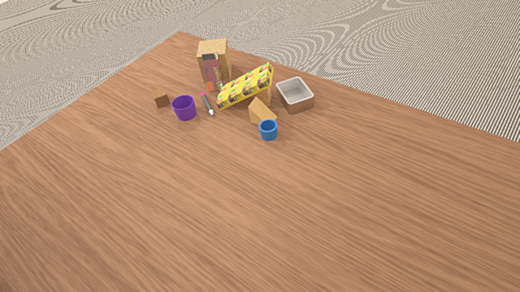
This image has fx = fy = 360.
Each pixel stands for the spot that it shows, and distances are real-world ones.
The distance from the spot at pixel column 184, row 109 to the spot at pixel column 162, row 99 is 5 inches.
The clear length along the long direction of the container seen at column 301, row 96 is 4 inches.
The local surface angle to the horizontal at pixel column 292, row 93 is 1°.
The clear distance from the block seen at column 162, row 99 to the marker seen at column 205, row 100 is 4 inches.
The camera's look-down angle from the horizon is 47°.
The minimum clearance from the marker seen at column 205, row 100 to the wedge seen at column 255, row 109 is 5 inches.
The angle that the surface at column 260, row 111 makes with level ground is 45°.
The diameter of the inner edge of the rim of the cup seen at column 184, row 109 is 3 inches.
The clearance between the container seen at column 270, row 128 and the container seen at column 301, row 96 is 3 inches.
